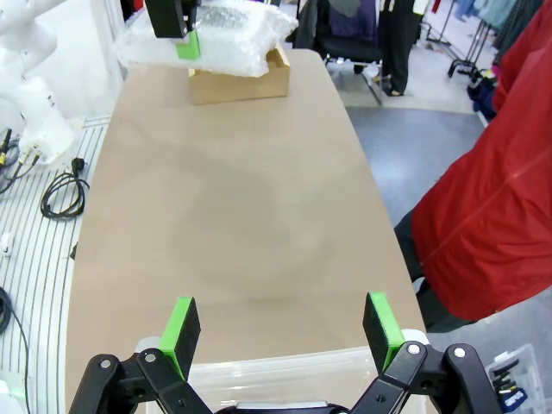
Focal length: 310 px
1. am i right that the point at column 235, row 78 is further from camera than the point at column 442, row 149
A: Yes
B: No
B
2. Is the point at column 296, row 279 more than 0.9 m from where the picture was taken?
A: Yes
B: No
B
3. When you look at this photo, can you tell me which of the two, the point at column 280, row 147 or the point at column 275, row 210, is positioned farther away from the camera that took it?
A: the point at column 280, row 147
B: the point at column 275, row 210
A
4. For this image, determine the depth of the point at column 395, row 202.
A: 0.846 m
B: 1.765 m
B
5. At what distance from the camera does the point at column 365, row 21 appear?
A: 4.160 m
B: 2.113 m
B
